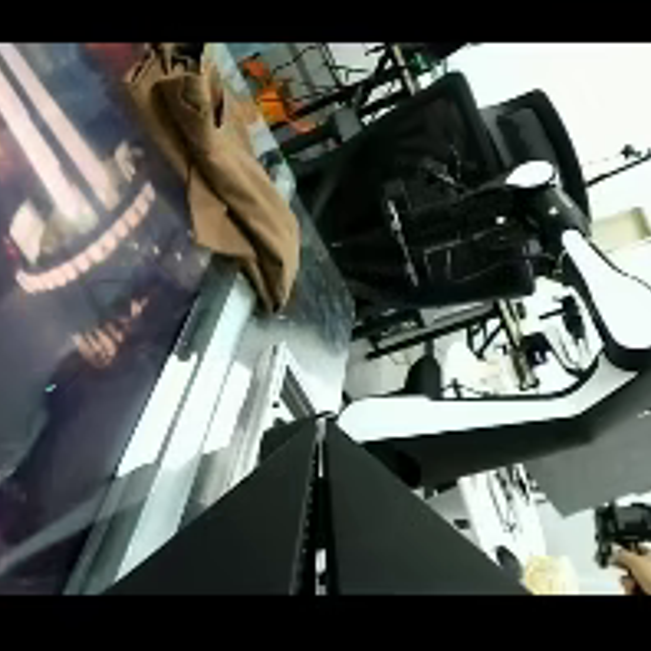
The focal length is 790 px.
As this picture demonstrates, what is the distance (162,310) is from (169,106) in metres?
0.248

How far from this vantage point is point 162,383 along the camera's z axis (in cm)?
72.3

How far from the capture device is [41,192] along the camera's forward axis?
0.635m

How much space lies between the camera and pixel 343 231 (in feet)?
5.918

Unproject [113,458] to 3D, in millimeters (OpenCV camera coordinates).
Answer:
(-168, 106, 625)

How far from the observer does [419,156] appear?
5.538 feet

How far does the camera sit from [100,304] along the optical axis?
2.197 ft

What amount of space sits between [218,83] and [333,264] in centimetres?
39.8

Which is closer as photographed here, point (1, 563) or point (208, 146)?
point (1, 563)

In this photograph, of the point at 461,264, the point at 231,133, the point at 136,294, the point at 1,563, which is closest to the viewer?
the point at 1,563

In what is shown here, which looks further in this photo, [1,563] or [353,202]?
[353,202]

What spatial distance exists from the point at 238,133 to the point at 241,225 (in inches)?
6.24

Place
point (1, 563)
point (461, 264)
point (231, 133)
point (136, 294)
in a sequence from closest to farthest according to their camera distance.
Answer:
point (1, 563) → point (136, 294) → point (231, 133) → point (461, 264)

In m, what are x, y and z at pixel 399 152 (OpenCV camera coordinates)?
(0.158, -0.370, 1.698)

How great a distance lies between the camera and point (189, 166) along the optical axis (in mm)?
902

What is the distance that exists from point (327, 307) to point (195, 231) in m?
0.373

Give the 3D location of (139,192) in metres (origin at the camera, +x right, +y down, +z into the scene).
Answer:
(-0.185, -0.132, 0.784)

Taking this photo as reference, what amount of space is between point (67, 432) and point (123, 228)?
0.749ft

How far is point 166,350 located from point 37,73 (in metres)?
0.268

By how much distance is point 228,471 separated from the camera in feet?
2.508

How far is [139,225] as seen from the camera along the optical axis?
0.767 metres

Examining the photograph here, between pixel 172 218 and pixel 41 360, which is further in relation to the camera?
pixel 172 218

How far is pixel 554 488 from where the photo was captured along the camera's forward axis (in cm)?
195.2
